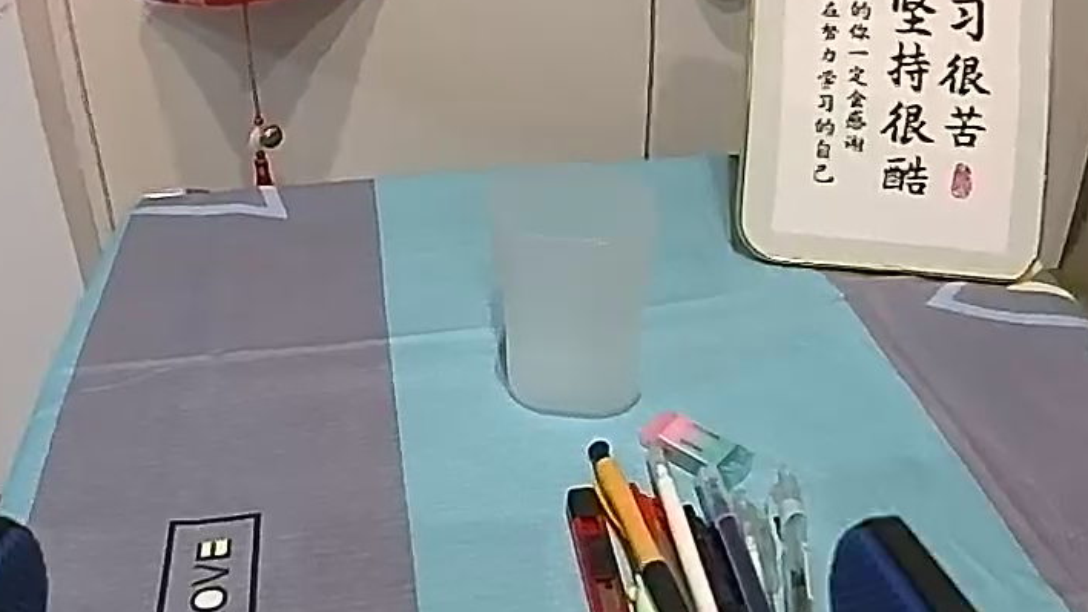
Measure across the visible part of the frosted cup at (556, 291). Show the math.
True size ≈ 6.3 cm
Opposite edges: (499, 291), (645, 291)
Apparent size = 645 - 499 = 146 px
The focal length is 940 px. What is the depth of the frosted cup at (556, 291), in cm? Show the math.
Depth = focal length × true size / apparent size = 940 × 6.3 / 146 = 40.6 cm
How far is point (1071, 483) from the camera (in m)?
0.354
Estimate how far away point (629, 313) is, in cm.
40.1
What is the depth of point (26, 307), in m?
0.854
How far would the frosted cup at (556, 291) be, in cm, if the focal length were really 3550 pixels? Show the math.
Depth = focal length × true size / apparent size = 3550 × 6.3 / 146 = 153.2 cm
